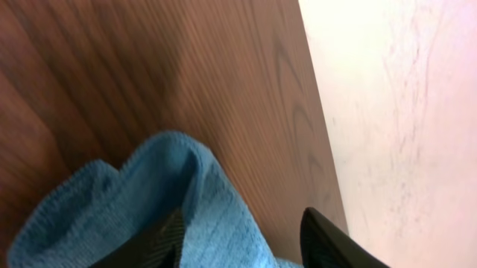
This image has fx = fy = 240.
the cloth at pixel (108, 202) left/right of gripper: left
